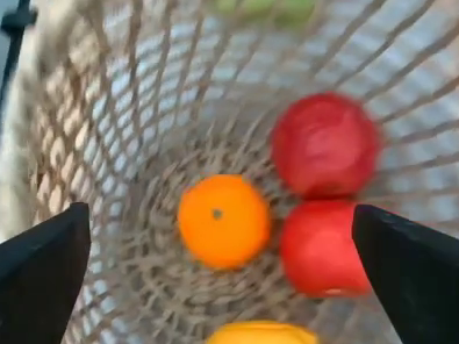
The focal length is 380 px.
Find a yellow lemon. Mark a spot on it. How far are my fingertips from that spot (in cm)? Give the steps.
Where the fingertips would meet: at (229, 217), depth ≈ 10.9 cm
Yellow lemon: at (262, 342), depth ≈ 24.0 cm
Ahead = object depth - fingertip depth = 24.0 - 10.9 = 13.1 cm
Right of the fingertips ≈ 3.4 cm
Down from the fingertips ≈ 10.3 cm
Total distance = √(ahead² + right² + down²) = √(13.1² + 3.4² + 10.3²) = 17.0 cm
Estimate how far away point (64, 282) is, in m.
0.088
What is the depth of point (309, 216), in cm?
26.0
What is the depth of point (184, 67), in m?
0.326
